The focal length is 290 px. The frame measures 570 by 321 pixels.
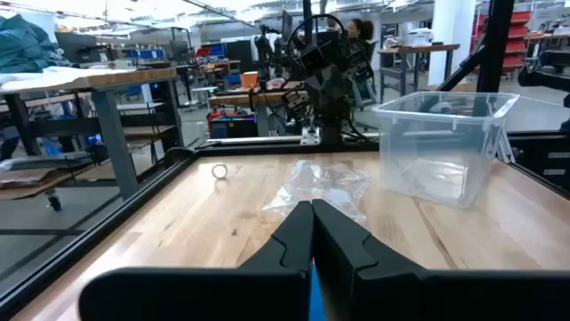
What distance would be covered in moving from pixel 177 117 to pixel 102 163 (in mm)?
596

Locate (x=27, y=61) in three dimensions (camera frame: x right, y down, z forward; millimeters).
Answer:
(-1521, -596, 1670)

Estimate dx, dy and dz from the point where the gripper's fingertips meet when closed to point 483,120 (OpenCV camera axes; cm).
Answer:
(25.2, -7.5, 27.3)

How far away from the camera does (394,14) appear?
4.045 m

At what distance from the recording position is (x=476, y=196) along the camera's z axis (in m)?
0.480

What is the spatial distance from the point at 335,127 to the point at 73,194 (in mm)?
2855

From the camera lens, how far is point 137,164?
1725 mm

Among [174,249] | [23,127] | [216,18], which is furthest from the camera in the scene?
[216,18]

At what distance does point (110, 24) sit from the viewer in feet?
13.433

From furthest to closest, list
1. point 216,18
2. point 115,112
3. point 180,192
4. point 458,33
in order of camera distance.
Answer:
1. point 216,18
2. point 458,33
3. point 115,112
4. point 180,192

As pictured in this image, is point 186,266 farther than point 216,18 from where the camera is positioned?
No

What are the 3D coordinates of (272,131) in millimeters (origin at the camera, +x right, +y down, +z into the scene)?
(-124, -275, 2526)

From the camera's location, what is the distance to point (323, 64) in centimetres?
59.3

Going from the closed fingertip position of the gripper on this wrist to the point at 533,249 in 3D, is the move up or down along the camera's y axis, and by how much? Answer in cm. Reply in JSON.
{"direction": "down", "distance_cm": 8.7}

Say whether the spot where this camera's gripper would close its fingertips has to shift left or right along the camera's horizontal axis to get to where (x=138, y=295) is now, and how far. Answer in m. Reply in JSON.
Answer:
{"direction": "left", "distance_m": 0.028}

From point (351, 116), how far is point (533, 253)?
47.6cm

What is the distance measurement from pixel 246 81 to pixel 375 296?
8.691 feet

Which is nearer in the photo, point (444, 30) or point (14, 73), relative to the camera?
point (14, 73)

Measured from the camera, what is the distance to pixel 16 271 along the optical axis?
5.449ft

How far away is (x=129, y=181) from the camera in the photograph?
4.984 feet

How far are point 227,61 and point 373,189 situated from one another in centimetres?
436.1

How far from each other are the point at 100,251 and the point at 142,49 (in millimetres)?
4610

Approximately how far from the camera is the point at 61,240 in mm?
1935

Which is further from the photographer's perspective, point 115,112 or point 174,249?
point 115,112

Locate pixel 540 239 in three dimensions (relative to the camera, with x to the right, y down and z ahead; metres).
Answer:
(0.326, 0.098, 0.367)

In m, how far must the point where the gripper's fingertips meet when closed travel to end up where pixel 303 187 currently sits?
0.455

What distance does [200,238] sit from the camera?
427mm
